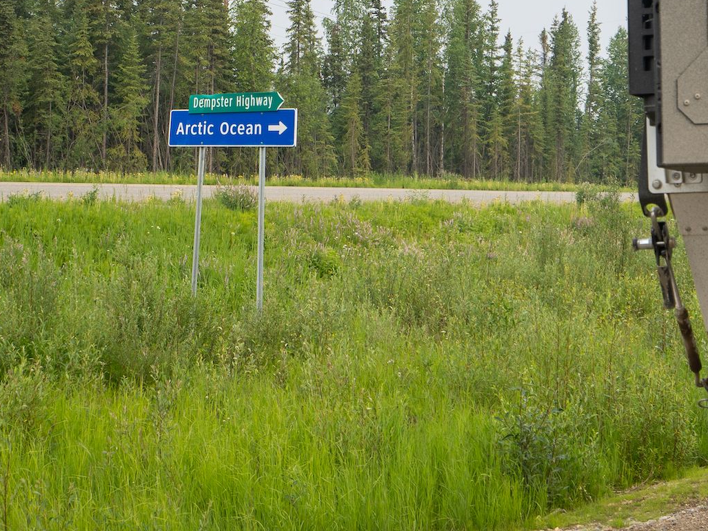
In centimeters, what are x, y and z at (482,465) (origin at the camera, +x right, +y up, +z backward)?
(86, -134, -689)

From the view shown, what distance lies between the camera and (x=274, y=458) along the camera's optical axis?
6.59 m

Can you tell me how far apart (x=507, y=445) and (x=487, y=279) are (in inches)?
249

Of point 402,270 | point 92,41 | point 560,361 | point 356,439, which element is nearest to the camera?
point 356,439

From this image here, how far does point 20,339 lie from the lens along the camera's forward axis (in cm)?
950

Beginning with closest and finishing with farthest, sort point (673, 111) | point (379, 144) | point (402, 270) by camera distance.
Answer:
point (673, 111) → point (402, 270) → point (379, 144)

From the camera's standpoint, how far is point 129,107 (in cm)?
5505

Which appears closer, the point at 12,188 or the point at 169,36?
the point at 12,188

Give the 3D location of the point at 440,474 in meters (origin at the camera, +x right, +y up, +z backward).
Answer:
(0.56, -1.35, -6.67)

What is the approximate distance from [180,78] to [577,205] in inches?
1689

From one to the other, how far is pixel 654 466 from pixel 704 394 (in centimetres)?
159

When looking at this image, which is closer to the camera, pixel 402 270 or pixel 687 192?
pixel 687 192

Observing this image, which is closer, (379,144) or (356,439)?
(356,439)

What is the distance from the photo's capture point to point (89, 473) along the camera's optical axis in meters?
6.47

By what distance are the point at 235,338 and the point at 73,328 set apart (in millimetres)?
1429

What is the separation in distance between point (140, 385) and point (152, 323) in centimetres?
100

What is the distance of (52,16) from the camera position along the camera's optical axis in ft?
195

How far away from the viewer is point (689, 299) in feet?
36.2

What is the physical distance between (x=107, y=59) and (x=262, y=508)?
5228 cm

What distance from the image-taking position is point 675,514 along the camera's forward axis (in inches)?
248

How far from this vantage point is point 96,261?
13428mm

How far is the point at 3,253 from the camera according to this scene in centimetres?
1229

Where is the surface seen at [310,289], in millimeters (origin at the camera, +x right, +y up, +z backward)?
(-479, -273, -11743)
